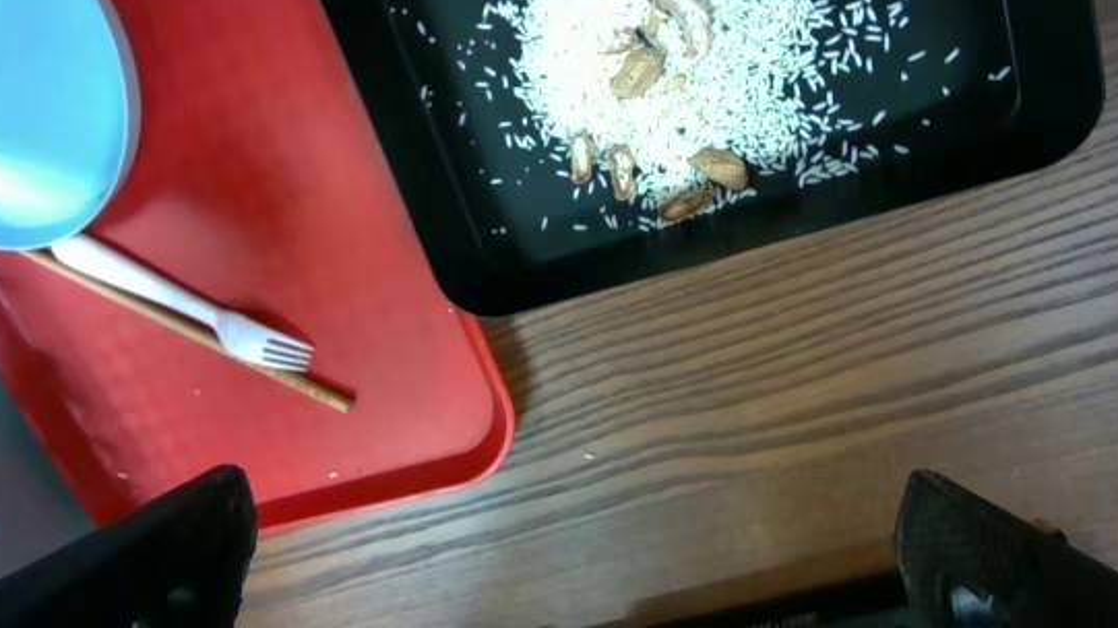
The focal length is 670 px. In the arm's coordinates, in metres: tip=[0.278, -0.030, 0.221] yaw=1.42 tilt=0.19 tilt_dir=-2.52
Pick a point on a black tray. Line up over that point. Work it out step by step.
Black tray: at (1015, 15)
Spot straight below the gripper: (641, 187)
Offset right in the image ~ 0.146 m
Offset up in the image ~ 0.076 m
Image right, in the arm's axes = (cos(yaw), sin(yaw)) = (cos(1.42), sin(1.42)) = (0.150, 0.989)
Image up, in the arm's axes = (-sin(yaw), cos(yaw)) = (-0.989, 0.150)
Move = offset right * image right + offset up * image up = 0.146 * (0.150, 0.989) + 0.076 * (-0.989, 0.150) = (-0.053, 0.156) m
New position = tip + move = (0.278, -0.030) + (-0.053, 0.156) = (0.225, 0.126) m
Distance to move = sqrt((-0.053)**2 + 0.156**2) = 0.165 m
Lined up already (within 0.02 m)? 0.165 >= 0.02, so no
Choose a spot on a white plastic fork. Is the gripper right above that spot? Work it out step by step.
White plastic fork: at (257, 346)
Spot straight below the gripper: (641, 187)
Offset right in the image ~ -0.207 m
Offset up in the image ~ -0.093 m
Image right, in the arm's axes = (cos(yaw), sin(yaw)) = (cos(1.42), sin(1.42)) = (0.150, 0.989)
Image up, in the arm's axes = (-sin(yaw), cos(yaw)) = (-0.989, 0.150)
Move = offset right * image right + offset up * image up = -0.207 * (0.150, 0.989) + (-0.093) * (-0.989, 0.150) = (0.061, -0.219) m
New position = tip + move = (0.278, -0.030) + (0.061, -0.219) = (0.339, -0.249) m
Distance to move = sqrt(0.061**2 + (-0.219)**2) = 0.227 m
Lined up (within 0.02 m)? 0.227 >= 0.02, so no
